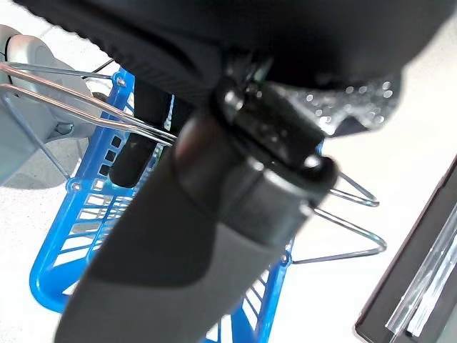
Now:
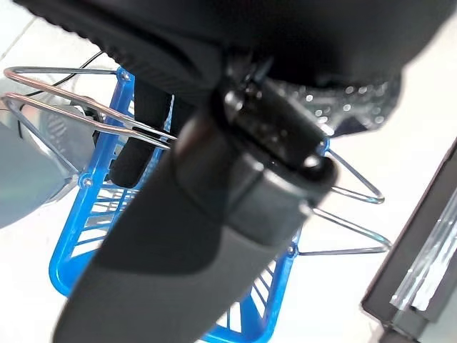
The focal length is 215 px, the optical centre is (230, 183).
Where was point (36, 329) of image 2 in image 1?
[16, 315]
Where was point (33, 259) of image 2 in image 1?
[24, 240]
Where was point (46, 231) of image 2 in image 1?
[41, 214]
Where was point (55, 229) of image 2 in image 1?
[50, 213]
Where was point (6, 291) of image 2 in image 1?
out of view
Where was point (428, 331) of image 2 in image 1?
out of view
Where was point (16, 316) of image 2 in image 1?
out of view
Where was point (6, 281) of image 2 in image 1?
out of view
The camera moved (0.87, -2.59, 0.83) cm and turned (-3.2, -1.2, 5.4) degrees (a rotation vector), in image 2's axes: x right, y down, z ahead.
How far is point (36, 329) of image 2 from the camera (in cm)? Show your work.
Same point in image 1: (16, 315)
Lens distortion: too large to triangulate
Depth by eye ≈ 47.3 cm
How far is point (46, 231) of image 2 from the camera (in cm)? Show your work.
Same point in image 1: (41, 214)
Lens distortion: small
Without the rotation = (41, 214) rotated by (3.2, 1.2, -5.4) degrees = (53, 218)
Parallax in y = 218 − 231 = -13 px
Pixels from centre = 218 − 183 = 35 px
Depth = (focal length × move down − pixels from centre × move ahead) ÷ parallax = (215 × (-2.59) − 35 × 0.83) ÷ (-13) = (-556.85 − 29.05) ÷ (-13) = -585.9 ÷ (-13) = 45.1 cm
